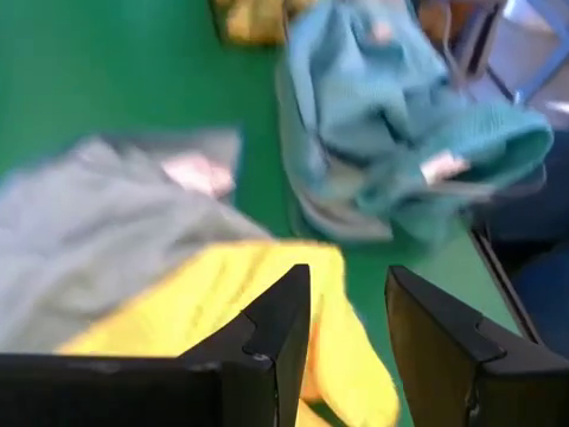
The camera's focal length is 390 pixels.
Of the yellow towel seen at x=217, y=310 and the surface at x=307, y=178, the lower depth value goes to the yellow towel seen at x=217, y=310.
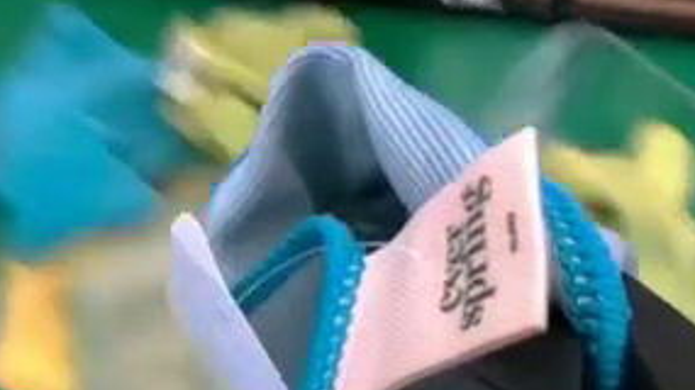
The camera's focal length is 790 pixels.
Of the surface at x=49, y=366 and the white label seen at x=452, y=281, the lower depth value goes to the white label seen at x=452, y=281.
